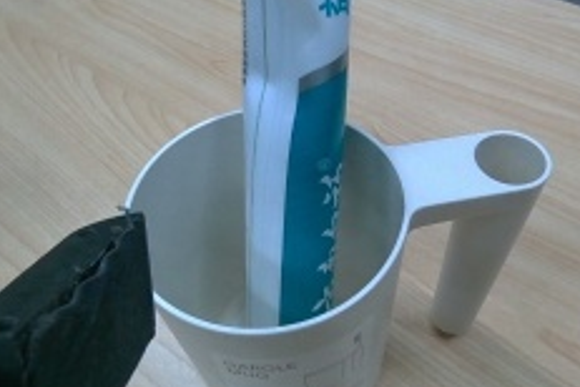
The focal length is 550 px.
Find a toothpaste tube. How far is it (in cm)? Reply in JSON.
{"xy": [295, 114], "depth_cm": 12.9}
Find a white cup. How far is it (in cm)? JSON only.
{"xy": [300, 373], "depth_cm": 14.3}
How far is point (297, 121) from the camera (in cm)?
13.0
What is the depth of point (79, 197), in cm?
27.2
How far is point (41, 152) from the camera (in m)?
0.29
